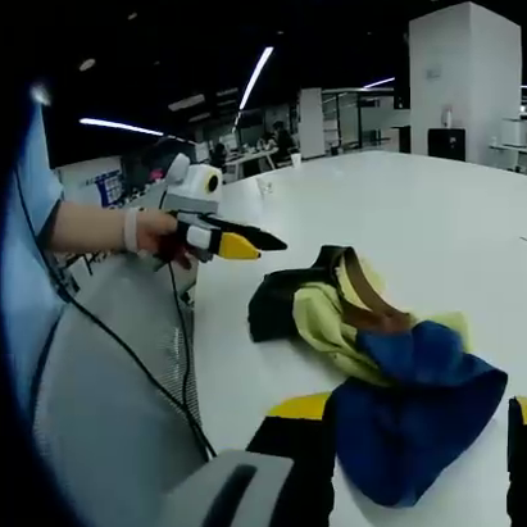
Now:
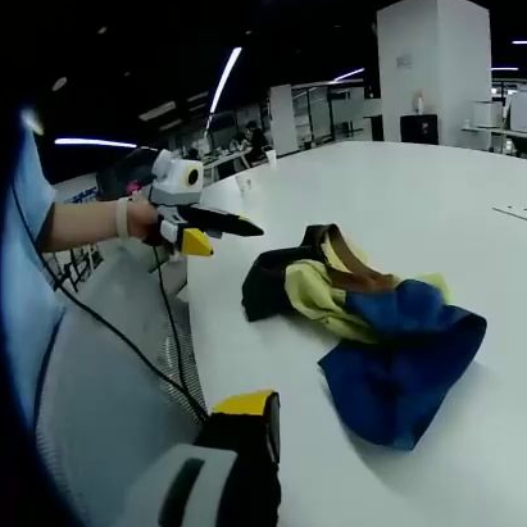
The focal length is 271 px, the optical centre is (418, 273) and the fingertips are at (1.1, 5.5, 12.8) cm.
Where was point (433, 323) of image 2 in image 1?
[451, 375]
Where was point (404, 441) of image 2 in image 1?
[407, 499]
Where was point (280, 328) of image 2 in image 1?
[284, 354]
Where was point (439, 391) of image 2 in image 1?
[450, 452]
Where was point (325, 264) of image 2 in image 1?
[337, 292]
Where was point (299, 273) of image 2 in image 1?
[309, 301]
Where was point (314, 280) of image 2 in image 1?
[325, 310]
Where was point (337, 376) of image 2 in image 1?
[341, 417]
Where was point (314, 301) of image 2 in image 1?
[323, 334]
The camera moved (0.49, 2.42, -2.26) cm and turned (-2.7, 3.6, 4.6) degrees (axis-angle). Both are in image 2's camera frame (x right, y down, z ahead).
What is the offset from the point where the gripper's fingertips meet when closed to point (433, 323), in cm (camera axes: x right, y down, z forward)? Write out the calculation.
Match in image 1: (451, 375)
Lens distortion: too large to triangulate
Estimated depth ≈ 21.1 cm
Right of the camera = (x − centre x) × depth ÷ focal length = (433 − 418) × 21.1 ÷ 271 = 1.2 cm
Down from the camera = (y − centre y) × depth ÷ focal length = (323 − 273) × 21.1 ÷ 271 = 3.9 cm
From the fingertips = (right, down, depth) − fingertips = (1.2, 3.9, 21.1) − (1.1, 5.5, 12.8) = (0.1, -1.6, 8.3) cm
Would the fingertips close on that exact spot? no
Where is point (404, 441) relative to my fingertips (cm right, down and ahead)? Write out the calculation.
Match in image 1: (407, 499)
Lens distortion: too large to triangulate
Estimated depth ≈ 15.3 cm
Right of the camera ≈ -0.9 cm
Down from the camera ≈ 11.0 cm
From the fingertips = (right, down, depth) − fingertips = (-0.9, 11.0, 15.3) − (1.1, 5.5, 12.8) = (-2.0, 5.5, 2.5) cm
Would the fingertips close on that exact spot? no
